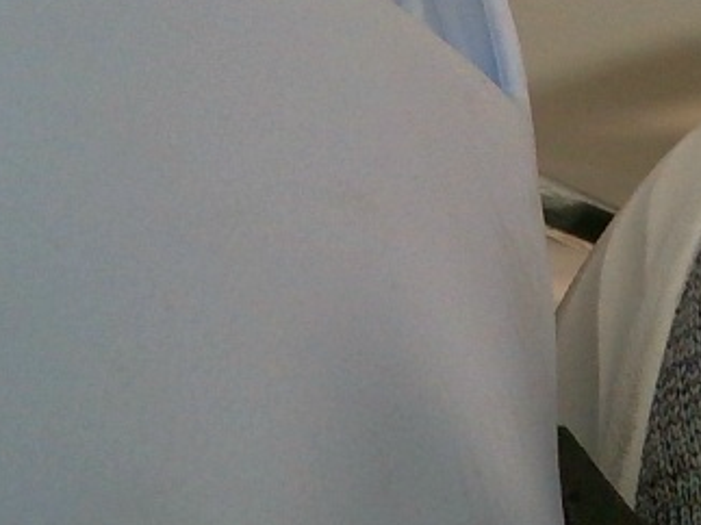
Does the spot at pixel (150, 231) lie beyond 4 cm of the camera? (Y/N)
Y.
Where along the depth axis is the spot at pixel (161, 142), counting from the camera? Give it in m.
Roughly 0.069 m.
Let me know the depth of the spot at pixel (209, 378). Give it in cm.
Roughly 6.3 cm.
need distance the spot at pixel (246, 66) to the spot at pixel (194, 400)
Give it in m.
Roughly 0.028 m.
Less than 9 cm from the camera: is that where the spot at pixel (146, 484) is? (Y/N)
Y.
